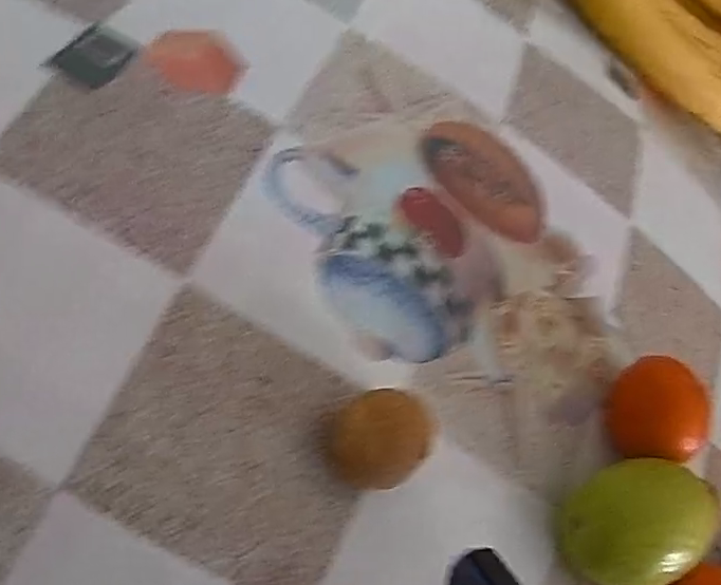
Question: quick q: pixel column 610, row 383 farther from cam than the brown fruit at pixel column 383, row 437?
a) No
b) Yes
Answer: b) Yes

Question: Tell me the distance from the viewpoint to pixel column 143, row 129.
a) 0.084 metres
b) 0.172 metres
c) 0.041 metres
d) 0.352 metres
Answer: b) 0.172 metres

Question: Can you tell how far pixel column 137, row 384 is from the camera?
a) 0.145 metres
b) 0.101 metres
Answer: a) 0.145 metres

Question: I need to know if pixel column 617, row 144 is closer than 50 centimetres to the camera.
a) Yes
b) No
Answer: a) Yes

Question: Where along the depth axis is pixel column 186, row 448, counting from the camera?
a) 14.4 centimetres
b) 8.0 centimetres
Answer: a) 14.4 centimetres

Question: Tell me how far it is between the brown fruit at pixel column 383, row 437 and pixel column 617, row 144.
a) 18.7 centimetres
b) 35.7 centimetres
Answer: a) 18.7 centimetres

